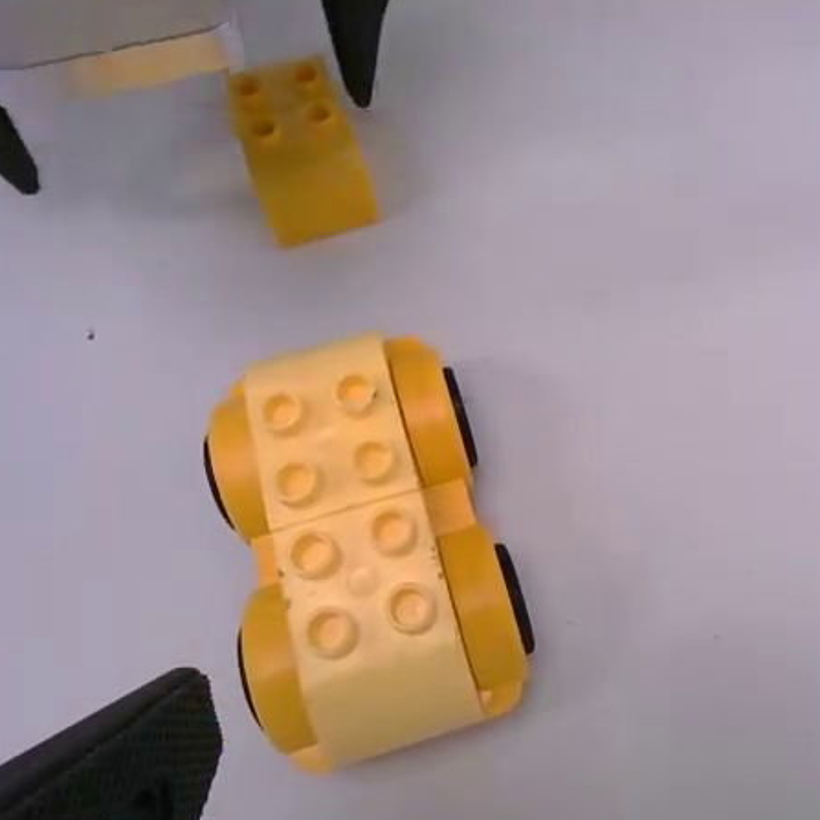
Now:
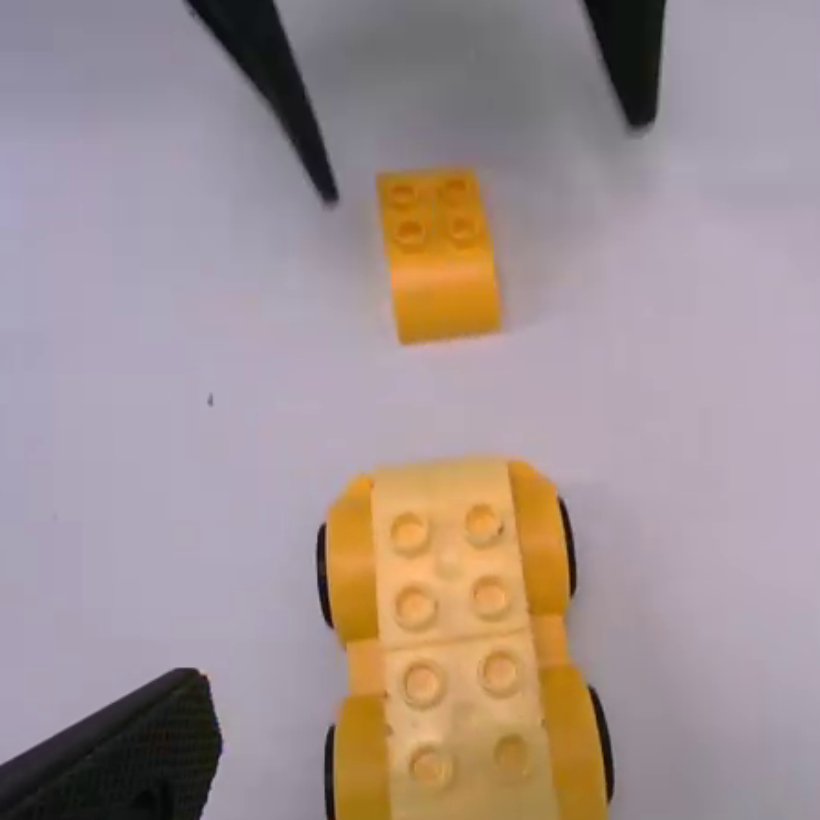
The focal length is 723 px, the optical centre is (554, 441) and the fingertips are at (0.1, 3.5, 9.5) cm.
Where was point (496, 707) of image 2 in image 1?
[390, 565]
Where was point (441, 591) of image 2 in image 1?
[322, 464]
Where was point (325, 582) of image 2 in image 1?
[214, 480]
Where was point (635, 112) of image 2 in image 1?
out of view
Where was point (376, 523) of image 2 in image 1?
[251, 411]
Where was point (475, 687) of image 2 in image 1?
[367, 550]
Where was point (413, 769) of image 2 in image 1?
[314, 636]
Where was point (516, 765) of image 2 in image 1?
[418, 619]
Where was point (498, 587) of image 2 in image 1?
[380, 451]
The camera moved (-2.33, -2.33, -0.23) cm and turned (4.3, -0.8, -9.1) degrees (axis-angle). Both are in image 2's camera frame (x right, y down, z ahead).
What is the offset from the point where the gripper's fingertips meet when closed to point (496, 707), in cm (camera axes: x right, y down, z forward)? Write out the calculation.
Same point in image 1: (390, 565)
Lens distortion: small
Without the rotation = (390, 565) rotated by (-4.3, 0.8, 9.1) degrees = (376, 594)
Disparity in x = 376 - 496 = -120 px
Pixels from centre = 376 - 554 = -178 px
Depth = (focal length * move right - pixels from centre * move ahead) / disparity = (723 * (-2.33) - (-178) * (-0.23)) / (-120) = (-1684.59 - 40.94) / (-120) = -1725.53 / (-120) = 14.4 cm
Right of the camera = (x - centre x) * depth / focal length = (496 - 554) * 14.4 / 723 = -1.2 cm
Down from the camera = (y - centre y) * depth / focal length = (707 - 441) * 14.4 / 723 = 5.3 cm
From the fingertips = (right, down, depth) - fingertips = (-1.2, 5.3, 14.4) - (0.1, 3.5, 9.5) = (-1.3, 1.8, 4.9) cm
Would the fingertips close on that exact spot? no
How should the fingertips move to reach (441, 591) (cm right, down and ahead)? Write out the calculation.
Same point in image 1: (322, 464)
Lens distortion: small
Without the rotation = (322, 464) rotated by (-4.3, 0.8, 9.1) degrees = (327, 482)
Disparity in x = 327 - 441 = -114 px
Pixels from centre = 327 - 554 = -227 px
Depth = (focal length * move right - pixels from centre * move ahead) / disparity = (723 * (-2.33) - (-227) * (-0.23)) / (-114) = (-1684.59 - 52.21) / (-114) = -1736.8 / (-114) = 15.2 cm
Right of the camera = (x - centre x) * depth / focal length = (441 - 554) * 15.2 / 723 = -2.4 cm
Down from the camera = (y - centre y) * depth / focal length = (591 - 441) * 15.2 / 723 = 3.2 cm
From the fingertips = (right, down, depth) - fingertips = (-2.4, 3.2, 15.2) - (0.1, 3.5, 9.5) = (-2.5, -0.3, 5.7) cm
Would the fingertips close on that exact spot? no
